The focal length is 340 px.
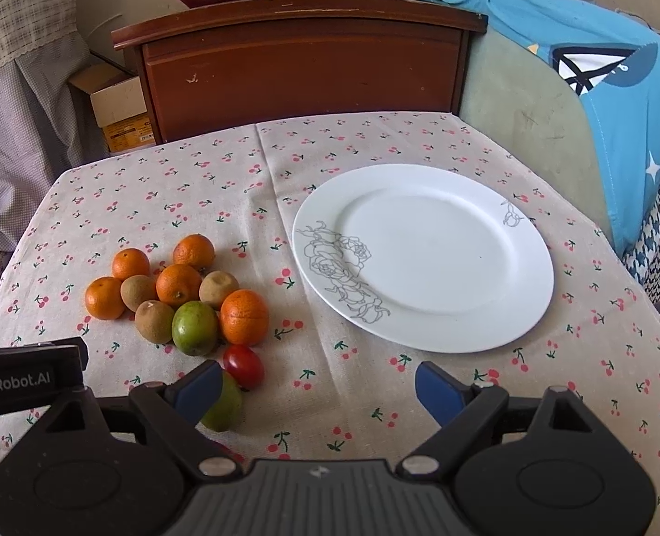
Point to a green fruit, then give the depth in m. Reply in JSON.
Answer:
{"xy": [194, 328], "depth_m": 0.180}

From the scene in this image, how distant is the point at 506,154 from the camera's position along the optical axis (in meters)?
0.37

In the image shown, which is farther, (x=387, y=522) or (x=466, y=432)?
(x=466, y=432)

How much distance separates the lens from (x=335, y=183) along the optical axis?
295 millimetres

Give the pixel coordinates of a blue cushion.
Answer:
(611, 112)

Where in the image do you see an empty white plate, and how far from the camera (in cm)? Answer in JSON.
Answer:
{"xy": [425, 297], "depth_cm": 22.0}

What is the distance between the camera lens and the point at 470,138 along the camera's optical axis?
0.40 m

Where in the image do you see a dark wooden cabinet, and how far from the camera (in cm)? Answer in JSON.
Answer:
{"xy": [300, 66], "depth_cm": 38.6}

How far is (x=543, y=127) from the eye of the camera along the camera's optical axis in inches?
12.27

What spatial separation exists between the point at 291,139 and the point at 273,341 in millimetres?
259

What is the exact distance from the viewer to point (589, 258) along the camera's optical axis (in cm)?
25.2

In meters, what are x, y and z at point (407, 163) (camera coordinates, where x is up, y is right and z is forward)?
(0.109, 0.081, 0.345)

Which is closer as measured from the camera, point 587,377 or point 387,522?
point 387,522

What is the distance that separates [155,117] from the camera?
0.40m

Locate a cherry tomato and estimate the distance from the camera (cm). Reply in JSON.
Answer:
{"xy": [243, 365], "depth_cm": 17.5}

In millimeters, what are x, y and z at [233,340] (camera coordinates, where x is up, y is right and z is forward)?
(-41, -54, 187)

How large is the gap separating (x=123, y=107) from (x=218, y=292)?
0.48m

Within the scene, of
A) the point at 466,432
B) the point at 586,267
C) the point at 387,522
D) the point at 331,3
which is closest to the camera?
the point at 387,522

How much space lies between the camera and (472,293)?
22.3 centimetres

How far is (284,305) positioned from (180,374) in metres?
0.08

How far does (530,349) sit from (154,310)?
237mm

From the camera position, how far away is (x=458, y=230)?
26.9cm
